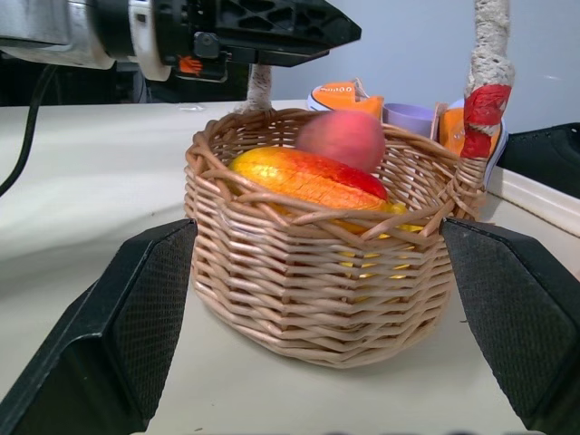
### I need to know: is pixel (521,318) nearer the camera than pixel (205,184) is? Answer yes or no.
Yes

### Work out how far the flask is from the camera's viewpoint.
I'd need a view that shows the flask, and this one doesn't.

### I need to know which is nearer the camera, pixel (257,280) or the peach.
Pixel (257,280)

